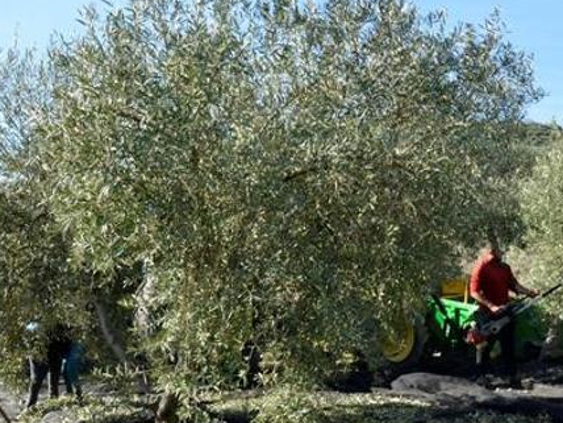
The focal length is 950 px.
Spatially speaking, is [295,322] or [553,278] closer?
[295,322]

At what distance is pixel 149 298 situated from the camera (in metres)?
7.96

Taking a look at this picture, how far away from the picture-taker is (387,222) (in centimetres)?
759

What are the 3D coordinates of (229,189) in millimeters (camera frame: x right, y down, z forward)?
(-376, -162, 7019)

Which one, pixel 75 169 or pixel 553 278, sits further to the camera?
pixel 553 278

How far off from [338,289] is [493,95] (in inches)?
112

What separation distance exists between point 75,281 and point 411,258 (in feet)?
13.1

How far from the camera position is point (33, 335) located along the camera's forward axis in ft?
34.4

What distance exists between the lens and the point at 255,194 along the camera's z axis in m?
6.95

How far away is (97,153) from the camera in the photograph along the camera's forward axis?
7.09 m

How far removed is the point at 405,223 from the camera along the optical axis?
7.72m

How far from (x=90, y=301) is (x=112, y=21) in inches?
159

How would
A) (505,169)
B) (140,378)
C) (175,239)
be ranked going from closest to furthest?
(175,239) → (140,378) → (505,169)

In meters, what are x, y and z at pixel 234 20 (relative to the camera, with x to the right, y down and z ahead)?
(-0.36, -1.48, 7.51)

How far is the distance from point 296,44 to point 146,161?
62.3 inches

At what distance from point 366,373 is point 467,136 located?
631 centimetres

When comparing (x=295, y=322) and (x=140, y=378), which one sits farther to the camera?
(x=140, y=378)

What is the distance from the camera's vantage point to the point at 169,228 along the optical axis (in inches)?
282

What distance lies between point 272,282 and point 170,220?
0.90 m

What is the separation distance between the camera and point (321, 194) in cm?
734

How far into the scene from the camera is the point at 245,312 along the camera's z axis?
24.0 ft

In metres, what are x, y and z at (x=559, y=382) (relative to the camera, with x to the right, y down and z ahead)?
(3.97, 2.44, 13.13)

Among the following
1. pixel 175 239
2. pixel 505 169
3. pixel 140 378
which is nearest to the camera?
pixel 175 239
